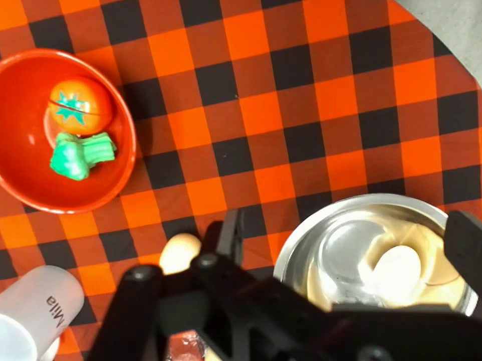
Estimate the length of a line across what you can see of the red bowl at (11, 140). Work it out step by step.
Actual size ≈ 16.2 cm
Opposite edges: (6, 58), (103, 204)
Apparent size = √((103 − 6)² + (204 − 58)²) = 175 px
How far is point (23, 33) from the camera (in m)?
0.390
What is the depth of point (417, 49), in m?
0.373
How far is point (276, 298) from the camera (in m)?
0.092
